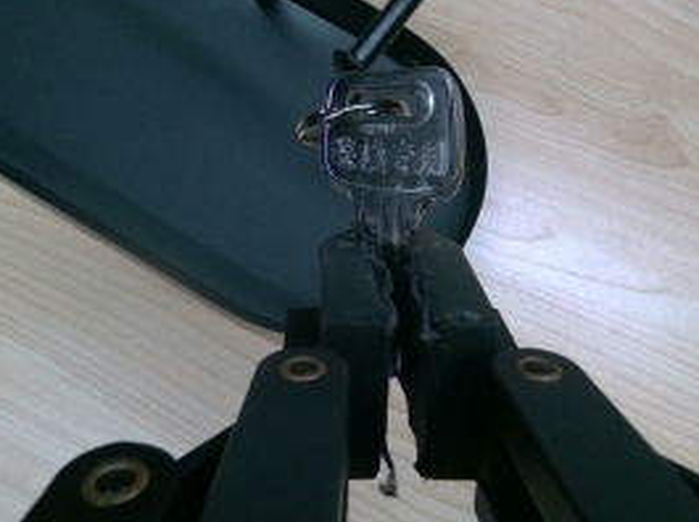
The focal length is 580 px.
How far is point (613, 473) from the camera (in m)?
0.056
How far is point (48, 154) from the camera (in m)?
0.286
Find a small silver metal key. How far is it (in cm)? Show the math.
Location: (389, 122)
Endpoints: (355, 75), (437, 201)
Size in pixels = √((437 - 355)² + (201 - 75)²) = 150 px
Real size ≈ 2.7 cm
Distance = focal length × real size / size in pixels = 580 × 2.7 / 150 = 10.4 cm
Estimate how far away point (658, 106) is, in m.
0.285
